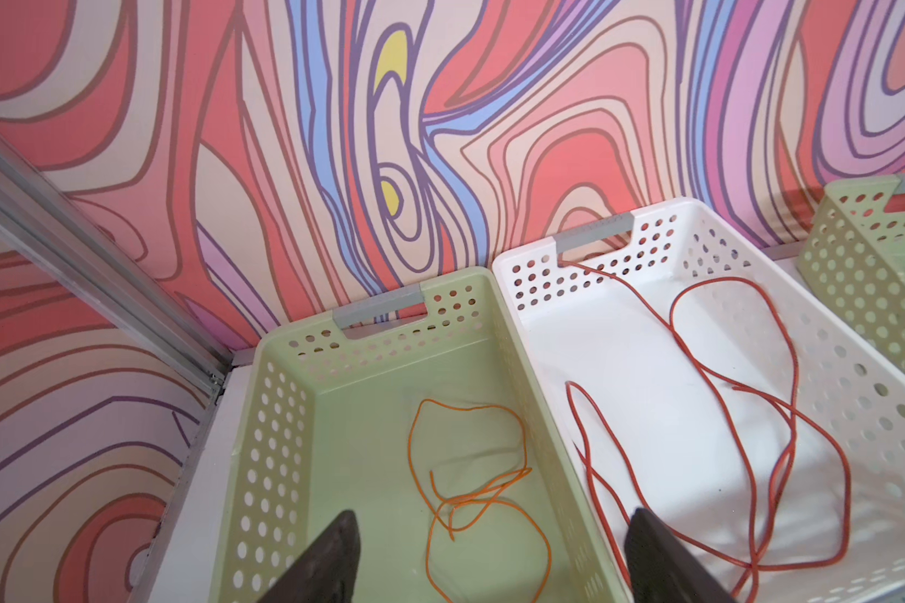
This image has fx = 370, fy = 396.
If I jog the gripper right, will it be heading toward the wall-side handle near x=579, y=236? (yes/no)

yes

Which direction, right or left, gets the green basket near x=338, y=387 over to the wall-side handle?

right

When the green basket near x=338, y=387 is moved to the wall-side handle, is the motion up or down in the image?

up

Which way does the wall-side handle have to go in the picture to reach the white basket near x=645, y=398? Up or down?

down

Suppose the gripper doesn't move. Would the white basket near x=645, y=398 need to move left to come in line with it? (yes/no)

yes

